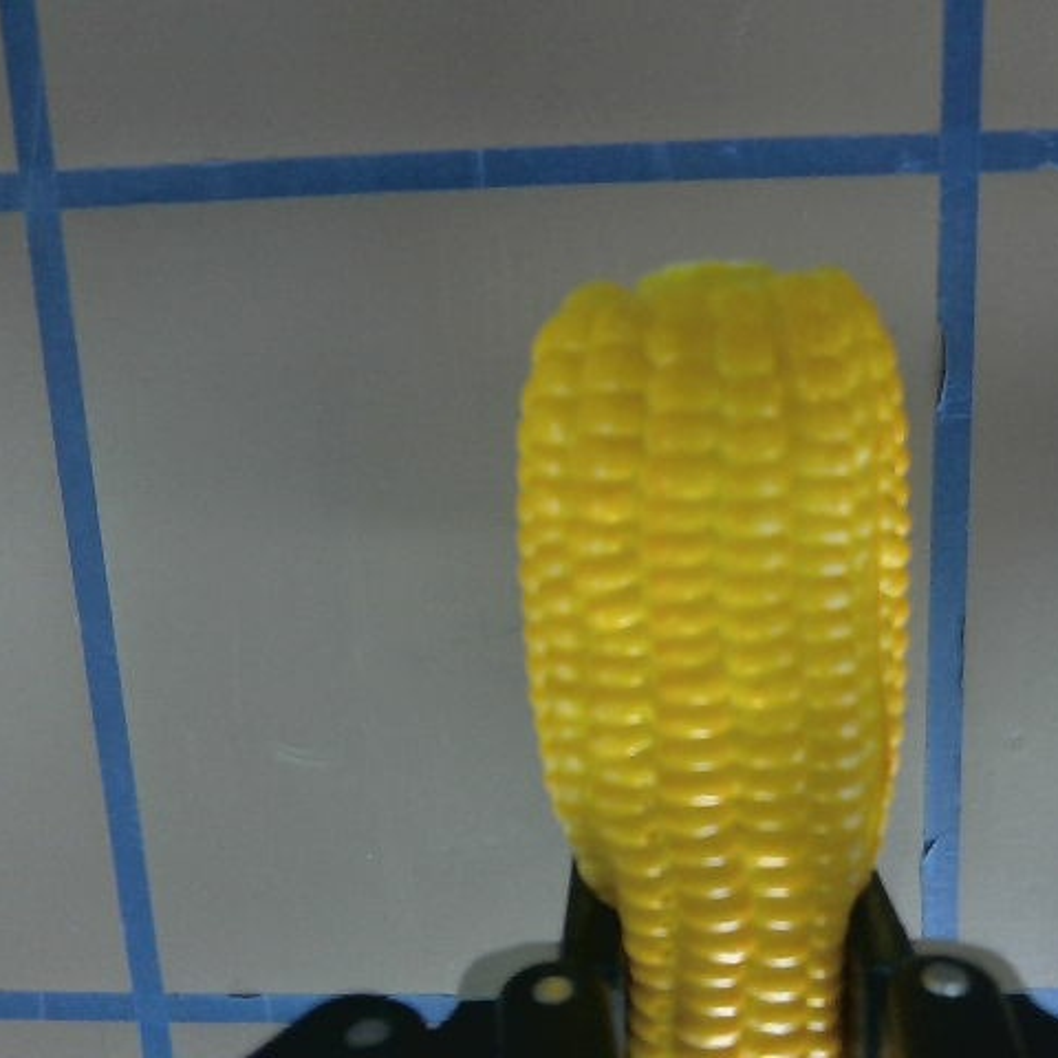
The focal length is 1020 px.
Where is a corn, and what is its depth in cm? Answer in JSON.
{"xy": [715, 461], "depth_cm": 11.8}
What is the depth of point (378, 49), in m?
0.256
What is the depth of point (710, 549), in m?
0.119
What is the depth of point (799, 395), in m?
0.120
